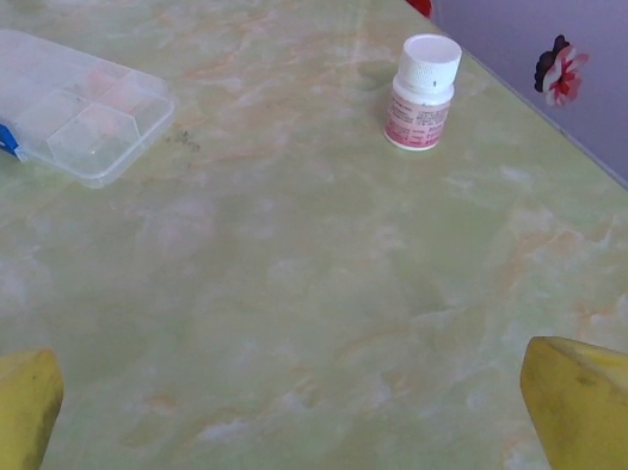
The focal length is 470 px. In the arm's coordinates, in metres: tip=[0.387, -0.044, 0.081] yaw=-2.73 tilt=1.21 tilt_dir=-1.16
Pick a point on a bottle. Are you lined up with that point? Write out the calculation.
Bottle: at (430, 59)
Spot straight below the gripper: (291, 461)
Offset right in the picture ≈ 0.065 m
Offset up in the picture ≈ 0.142 m
Picture right, in the arm's axes = (cos(yaw), sin(yaw)) = (cos(-2.73), sin(-2.73)) = (-0.916, -0.400)
Picture up, in the arm's axes = (-sin(yaw), cos(yaw)) = (0.400, -0.916)
Move = offset right × picture right + offset up × picture up = 0.065 × (-0.916, -0.400) + 0.142 × (0.400, -0.916) = (-0.003, -0.156) m
Goal = tip + move = (0.387, -0.044) + (-0.003, -0.156) = (0.384, -0.200) m
Distance to move = √((-0.003)² + (-0.156)²) = 0.156 m
Lined up (within 0.02 m)? 0.156 ≥ 0.02, so no
